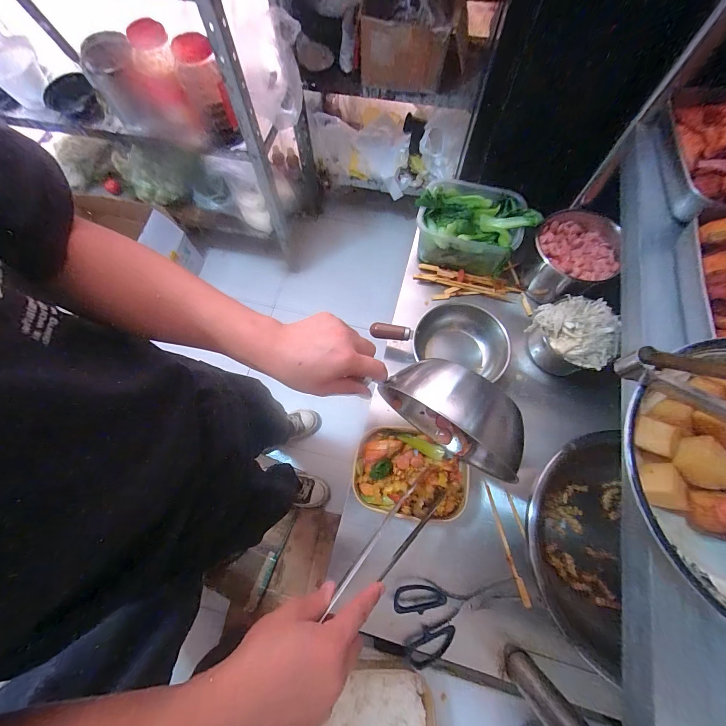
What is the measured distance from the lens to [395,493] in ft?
1.460

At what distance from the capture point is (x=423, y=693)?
1.473 ft

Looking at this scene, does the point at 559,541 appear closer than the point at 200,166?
Yes

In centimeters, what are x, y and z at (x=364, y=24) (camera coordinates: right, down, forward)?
(0.6, -105.6, 98.4)

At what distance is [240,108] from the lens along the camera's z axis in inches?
35.09

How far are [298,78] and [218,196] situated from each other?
0.547 meters

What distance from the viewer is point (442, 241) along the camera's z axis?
57.6 cm

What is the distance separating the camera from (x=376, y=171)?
1.441 metres

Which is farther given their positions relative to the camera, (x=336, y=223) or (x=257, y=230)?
(x=336, y=223)

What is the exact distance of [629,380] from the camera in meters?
0.240

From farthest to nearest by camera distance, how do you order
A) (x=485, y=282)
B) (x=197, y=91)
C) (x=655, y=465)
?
(x=197, y=91)
(x=485, y=282)
(x=655, y=465)

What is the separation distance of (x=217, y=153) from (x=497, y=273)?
978 millimetres

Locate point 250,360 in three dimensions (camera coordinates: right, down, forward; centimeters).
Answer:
(-11.4, -0.3, 32.1)

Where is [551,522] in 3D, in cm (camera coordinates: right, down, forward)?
(29.0, 24.6, 48.6)

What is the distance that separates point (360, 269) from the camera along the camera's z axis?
187.8cm

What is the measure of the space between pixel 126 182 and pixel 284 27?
0.958 m

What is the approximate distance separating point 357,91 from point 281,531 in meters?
1.627

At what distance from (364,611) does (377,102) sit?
1.886 m

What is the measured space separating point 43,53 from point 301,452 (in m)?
1.780

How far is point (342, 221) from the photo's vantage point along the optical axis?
171.7 cm

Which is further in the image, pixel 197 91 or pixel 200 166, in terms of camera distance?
pixel 200 166

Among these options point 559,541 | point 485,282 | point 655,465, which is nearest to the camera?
point 655,465

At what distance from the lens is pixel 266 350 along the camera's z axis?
0.317m
